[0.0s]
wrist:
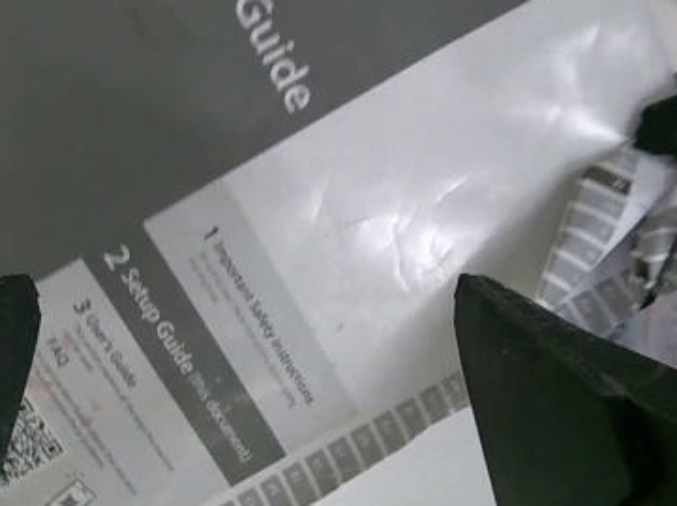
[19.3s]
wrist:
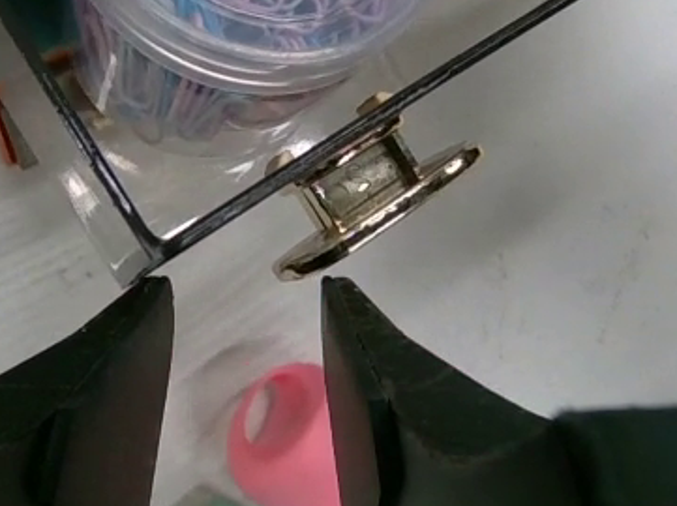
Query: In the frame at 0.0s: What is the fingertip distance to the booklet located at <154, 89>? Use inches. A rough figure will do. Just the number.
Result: 3
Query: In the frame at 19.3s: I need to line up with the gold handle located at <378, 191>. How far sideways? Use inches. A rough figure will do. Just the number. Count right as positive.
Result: +1
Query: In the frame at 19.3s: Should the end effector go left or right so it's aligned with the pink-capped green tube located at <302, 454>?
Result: right
